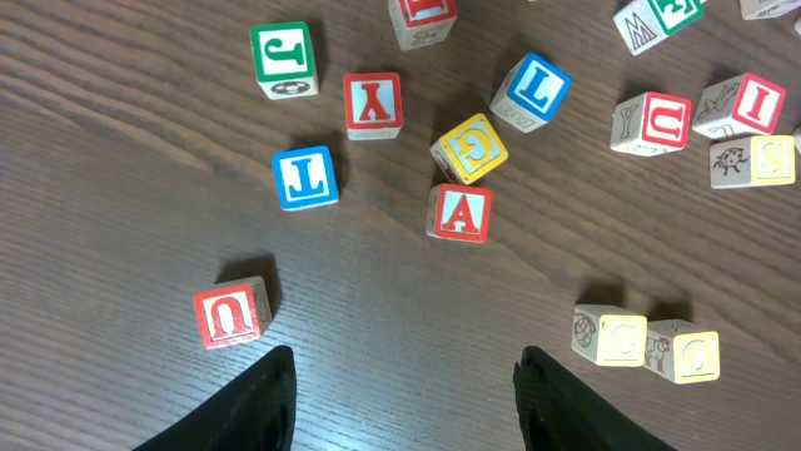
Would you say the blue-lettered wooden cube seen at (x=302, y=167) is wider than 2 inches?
no
